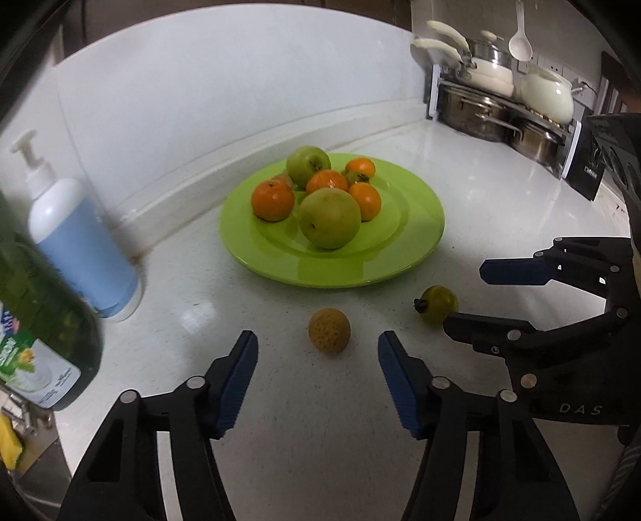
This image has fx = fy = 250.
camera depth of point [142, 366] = 15 centimeters
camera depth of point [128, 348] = 16 centimeters
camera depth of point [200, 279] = 20 centimeters
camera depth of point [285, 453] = 11 centimeters
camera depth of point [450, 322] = 12 centimeters
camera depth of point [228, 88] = 21 centimeters
